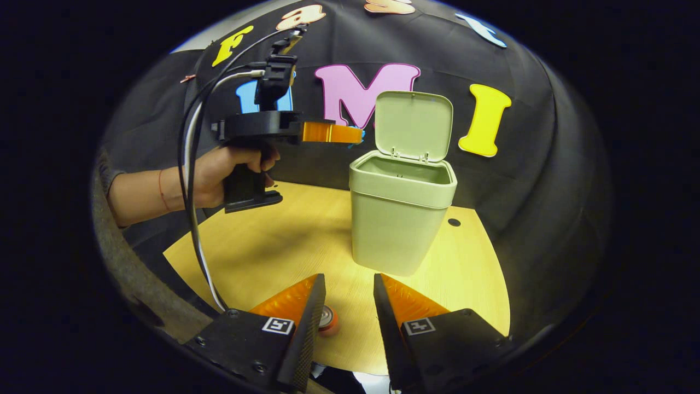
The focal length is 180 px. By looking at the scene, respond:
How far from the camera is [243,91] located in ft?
1.616

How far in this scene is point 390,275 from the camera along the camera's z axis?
38.1cm

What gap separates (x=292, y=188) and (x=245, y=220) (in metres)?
0.323

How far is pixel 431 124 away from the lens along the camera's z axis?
1.146 feet

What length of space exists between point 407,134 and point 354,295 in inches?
17.55

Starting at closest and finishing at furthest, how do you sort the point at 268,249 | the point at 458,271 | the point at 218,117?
the point at 458,271
the point at 268,249
the point at 218,117

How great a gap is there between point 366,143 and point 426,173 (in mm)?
268

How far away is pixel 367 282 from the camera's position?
0.367 m

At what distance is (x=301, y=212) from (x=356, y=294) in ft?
1.358

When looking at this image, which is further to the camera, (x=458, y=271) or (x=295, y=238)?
(x=295, y=238)

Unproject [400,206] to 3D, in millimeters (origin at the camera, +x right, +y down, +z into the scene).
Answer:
(84, 7, 292)

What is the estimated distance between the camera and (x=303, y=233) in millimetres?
531

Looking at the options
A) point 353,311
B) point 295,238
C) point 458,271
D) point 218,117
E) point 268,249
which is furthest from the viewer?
point 218,117

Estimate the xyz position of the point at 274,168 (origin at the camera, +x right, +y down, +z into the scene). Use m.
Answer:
(-0.397, -0.201, 0.839)

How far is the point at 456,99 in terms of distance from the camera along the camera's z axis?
379 mm

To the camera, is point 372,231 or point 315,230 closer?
point 372,231

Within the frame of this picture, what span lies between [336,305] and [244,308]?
21.3 centimetres

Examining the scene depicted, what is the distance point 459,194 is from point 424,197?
1.605 feet

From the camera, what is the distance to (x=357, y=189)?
0.318 meters

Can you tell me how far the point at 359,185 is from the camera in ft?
1.024

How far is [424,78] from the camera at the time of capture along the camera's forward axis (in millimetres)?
369

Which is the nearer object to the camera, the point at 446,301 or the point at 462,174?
the point at 446,301

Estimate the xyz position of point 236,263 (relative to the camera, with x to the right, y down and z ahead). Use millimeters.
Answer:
(-323, 196, 389)
